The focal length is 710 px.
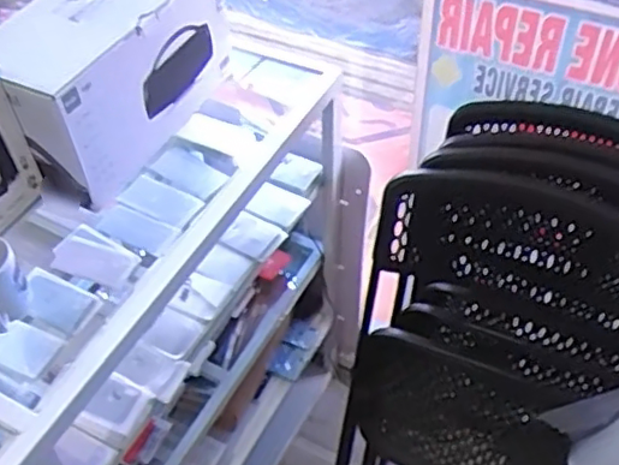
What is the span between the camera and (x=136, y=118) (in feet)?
3.481

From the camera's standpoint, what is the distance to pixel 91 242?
1.321 meters

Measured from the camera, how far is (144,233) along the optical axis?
1.367m

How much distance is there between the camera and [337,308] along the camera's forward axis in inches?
73.61

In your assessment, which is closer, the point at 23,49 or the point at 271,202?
the point at 23,49

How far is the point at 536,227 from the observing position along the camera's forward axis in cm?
122.6

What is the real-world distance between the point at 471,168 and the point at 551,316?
13.09 inches

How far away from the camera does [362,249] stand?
1.691 m

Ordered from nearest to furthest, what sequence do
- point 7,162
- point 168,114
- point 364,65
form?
point 7,162
point 168,114
point 364,65

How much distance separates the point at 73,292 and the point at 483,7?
2.754ft

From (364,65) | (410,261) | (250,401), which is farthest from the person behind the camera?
(364,65)

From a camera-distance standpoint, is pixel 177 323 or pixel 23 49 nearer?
pixel 23 49

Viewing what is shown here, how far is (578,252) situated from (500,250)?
127mm

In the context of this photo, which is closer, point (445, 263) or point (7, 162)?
point (7, 162)

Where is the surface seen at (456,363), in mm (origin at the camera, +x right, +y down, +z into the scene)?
(256, 230, 1255)

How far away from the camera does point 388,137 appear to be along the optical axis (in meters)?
2.850

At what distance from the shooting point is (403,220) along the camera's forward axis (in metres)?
1.204

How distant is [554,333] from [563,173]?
0.308m

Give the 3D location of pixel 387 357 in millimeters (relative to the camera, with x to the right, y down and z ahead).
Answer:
(146, 235, 1344)

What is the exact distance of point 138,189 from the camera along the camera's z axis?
144.5cm

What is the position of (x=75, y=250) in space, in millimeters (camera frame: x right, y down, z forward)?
(-440, 34, 1316)

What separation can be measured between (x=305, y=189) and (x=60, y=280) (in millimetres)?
511

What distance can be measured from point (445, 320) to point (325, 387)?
79.5cm
